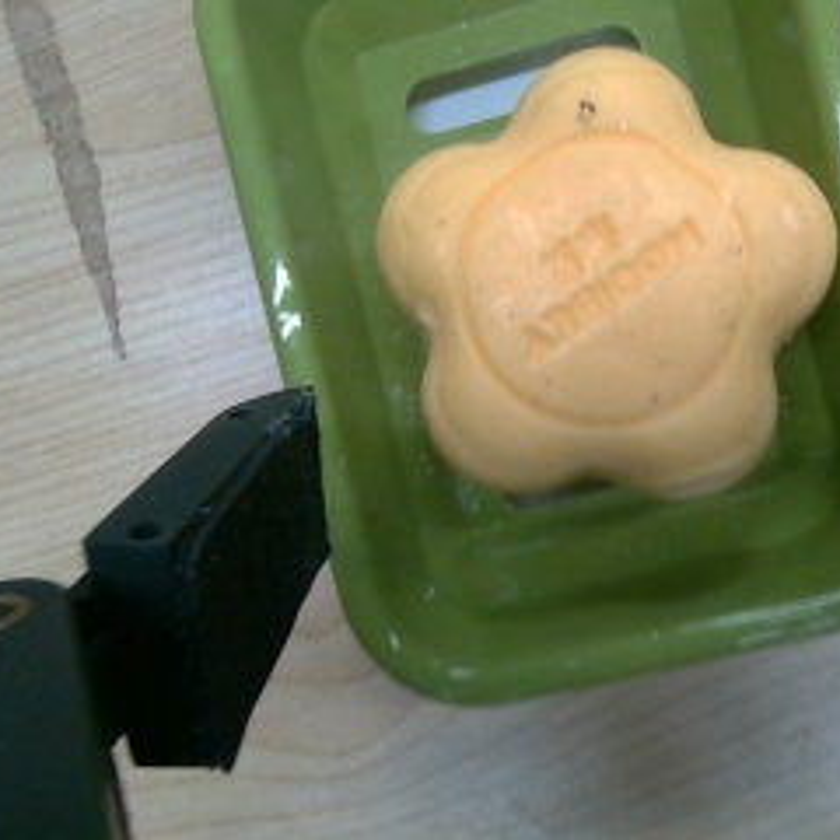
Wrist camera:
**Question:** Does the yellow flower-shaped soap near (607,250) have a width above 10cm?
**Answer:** no

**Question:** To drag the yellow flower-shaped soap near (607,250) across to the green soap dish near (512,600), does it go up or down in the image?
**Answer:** down

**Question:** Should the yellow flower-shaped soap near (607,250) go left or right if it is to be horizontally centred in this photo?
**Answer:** left

